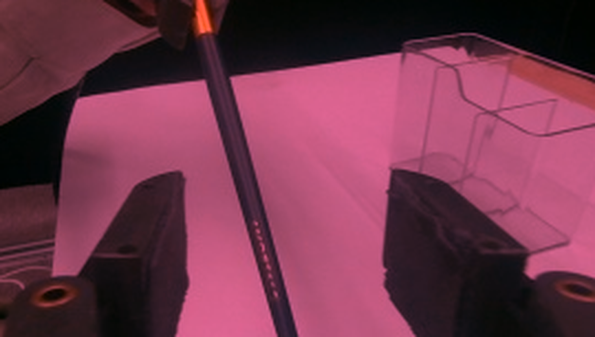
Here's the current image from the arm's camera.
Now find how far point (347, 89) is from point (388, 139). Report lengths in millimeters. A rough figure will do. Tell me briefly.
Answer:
Around 124 mm.
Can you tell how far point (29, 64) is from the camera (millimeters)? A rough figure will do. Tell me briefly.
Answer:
Estimated at 302 mm.
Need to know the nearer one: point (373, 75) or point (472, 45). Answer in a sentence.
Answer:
Point (472, 45) is closer to the camera.
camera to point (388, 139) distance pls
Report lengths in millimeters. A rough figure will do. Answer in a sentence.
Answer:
The camera is 439 mm from point (388, 139).
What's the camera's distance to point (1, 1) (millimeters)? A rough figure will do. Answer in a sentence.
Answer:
I'd estimate 272 mm.
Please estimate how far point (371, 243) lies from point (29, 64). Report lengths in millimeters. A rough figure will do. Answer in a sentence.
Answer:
My estimate is 254 mm.
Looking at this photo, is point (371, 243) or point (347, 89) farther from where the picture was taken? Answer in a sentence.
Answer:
The more distant is point (347, 89).
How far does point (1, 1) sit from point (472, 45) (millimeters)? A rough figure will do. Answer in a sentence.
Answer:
It's about 316 mm.
